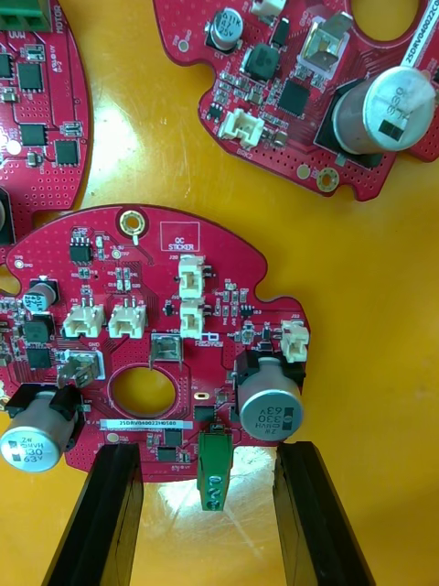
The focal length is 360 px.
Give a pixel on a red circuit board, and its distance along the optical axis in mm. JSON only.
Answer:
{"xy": [174, 301], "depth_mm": 93}

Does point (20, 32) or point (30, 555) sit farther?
point (30, 555)

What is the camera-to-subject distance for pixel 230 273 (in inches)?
3.56

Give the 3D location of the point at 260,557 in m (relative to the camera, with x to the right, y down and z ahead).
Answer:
(0.018, 0.099, 0.129)

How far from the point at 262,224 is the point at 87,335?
0.055 m

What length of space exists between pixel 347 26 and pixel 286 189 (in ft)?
0.124

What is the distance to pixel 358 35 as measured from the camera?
83 mm

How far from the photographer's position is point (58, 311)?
3.71 inches

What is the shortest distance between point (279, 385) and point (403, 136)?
6.0cm

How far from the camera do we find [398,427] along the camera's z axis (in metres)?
0.116

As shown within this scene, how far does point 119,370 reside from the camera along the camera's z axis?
10.1 cm

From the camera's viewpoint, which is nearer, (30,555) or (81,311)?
(81,311)

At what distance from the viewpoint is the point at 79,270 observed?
0.090 meters

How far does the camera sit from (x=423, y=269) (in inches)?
4.08

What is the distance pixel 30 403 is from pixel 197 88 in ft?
0.310

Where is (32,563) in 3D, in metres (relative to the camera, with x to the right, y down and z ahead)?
(-0.064, 0.101, 0.128)

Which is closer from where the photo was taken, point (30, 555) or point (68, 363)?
point (68, 363)

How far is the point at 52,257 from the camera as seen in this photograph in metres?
0.089
